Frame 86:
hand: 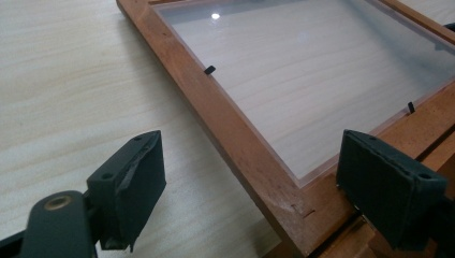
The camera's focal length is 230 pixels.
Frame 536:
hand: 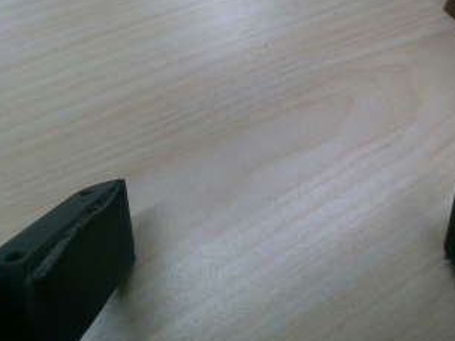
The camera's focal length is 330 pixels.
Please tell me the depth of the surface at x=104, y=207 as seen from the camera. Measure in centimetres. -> 7.3 cm
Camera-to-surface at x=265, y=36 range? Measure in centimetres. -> 13.7 cm
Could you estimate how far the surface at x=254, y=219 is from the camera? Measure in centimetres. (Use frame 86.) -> 13.1 cm
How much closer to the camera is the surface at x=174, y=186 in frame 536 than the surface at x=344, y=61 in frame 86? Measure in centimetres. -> 11.0 cm
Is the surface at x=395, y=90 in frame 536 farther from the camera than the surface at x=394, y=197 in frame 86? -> Yes
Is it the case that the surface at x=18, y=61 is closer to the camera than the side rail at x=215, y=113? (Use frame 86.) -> No
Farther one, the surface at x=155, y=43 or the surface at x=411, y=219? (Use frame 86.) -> The surface at x=155, y=43
